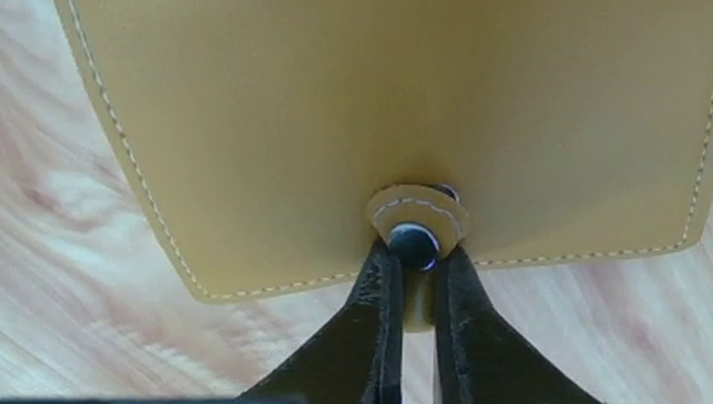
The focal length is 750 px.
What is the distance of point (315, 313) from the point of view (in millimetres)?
174

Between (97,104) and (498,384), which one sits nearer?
(498,384)

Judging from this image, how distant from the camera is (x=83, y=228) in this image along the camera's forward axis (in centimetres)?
16.3

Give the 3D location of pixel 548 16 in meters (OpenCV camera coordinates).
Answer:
(0.031, -0.030, 0.117)

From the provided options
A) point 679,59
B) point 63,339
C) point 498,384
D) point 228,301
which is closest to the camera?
point 498,384

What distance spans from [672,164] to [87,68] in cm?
10.3

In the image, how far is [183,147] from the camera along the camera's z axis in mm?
133

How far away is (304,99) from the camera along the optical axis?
0.415 ft

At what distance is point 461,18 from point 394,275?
0.043 metres

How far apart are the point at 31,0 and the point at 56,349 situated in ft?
0.275

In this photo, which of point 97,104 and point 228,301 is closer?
point 97,104

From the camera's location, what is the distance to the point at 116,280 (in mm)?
170

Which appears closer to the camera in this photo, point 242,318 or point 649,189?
point 649,189

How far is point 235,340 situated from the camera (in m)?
0.179

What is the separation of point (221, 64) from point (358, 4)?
2.5 cm

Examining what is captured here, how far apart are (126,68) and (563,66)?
0.234 feet

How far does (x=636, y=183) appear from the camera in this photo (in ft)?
0.445

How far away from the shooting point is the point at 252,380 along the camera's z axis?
18.6 centimetres

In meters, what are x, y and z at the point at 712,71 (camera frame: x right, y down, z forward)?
(0.061, -0.022, 0.122)

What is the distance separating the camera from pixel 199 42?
0.120 meters

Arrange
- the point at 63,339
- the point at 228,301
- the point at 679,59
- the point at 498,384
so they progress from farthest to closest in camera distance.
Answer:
the point at 63,339 > the point at 228,301 > the point at 679,59 > the point at 498,384

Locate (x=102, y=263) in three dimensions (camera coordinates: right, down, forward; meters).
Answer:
(-0.054, 0.013, 0.167)

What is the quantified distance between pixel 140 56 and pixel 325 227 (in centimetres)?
4.6
